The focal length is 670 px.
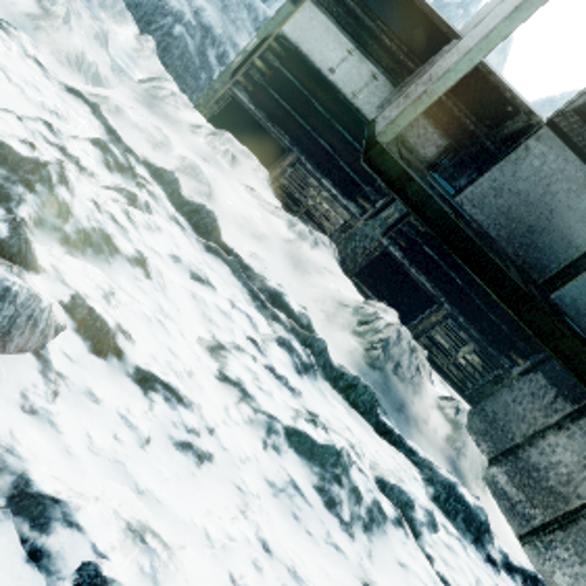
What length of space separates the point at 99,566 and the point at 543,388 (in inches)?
414

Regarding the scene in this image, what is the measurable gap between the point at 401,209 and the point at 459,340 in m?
2.53

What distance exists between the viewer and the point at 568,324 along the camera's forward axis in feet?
29.3

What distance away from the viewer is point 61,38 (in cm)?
770

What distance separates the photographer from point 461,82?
10102 mm

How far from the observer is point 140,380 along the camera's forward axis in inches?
114

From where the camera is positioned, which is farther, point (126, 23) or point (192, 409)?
point (126, 23)

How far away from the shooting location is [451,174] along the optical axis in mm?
11148

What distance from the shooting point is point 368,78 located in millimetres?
10754

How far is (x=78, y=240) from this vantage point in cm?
352

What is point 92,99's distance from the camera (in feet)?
24.1

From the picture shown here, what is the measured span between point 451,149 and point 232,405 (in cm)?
671

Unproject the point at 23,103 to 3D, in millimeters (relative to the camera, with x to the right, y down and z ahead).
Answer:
(-2350, -1664, 5440)

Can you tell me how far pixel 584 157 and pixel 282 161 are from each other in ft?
14.1

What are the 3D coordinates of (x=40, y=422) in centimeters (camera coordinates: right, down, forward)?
(-87, 45, 217)

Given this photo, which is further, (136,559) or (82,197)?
(82,197)

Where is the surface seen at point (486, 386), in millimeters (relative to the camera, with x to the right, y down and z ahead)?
(3086, 1570, 12315)

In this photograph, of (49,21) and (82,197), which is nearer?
(82,197)

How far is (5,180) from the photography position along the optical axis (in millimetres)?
3135

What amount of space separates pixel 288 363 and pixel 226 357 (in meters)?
1.45

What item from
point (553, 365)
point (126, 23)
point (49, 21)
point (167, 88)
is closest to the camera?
point (49, 21)

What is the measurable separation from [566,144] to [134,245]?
261 inches

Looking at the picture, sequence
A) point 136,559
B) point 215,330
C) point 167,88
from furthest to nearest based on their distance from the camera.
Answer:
1. point 167,88
2. point 215,330
3. point 136,559
